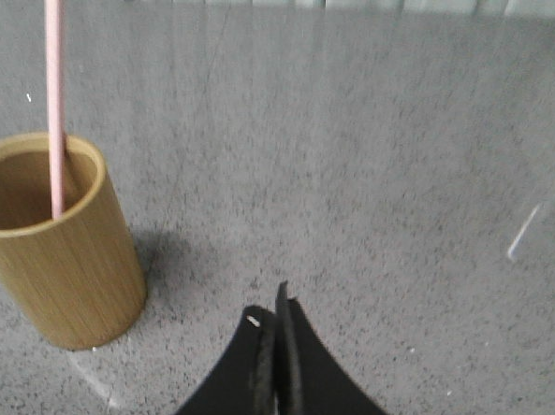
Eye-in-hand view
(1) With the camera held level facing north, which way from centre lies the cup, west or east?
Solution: west
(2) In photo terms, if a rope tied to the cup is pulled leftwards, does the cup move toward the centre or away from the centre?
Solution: away from the centre
